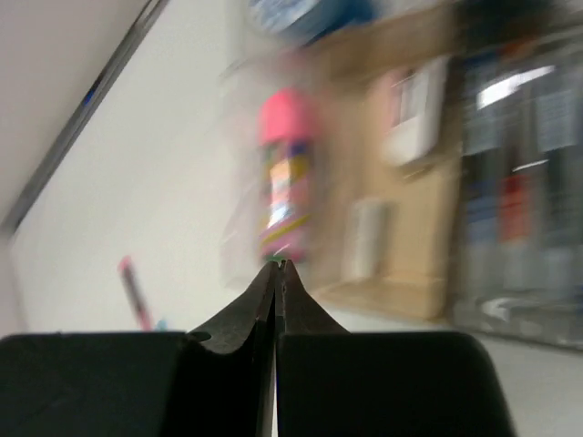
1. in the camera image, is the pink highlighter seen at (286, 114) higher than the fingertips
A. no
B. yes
B. yes
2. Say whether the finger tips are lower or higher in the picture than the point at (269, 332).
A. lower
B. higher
B. higher
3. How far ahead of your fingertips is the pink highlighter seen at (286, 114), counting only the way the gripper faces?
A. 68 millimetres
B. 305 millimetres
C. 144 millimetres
C. 144 millimetres
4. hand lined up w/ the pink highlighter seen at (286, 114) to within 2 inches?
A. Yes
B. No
A. Yes
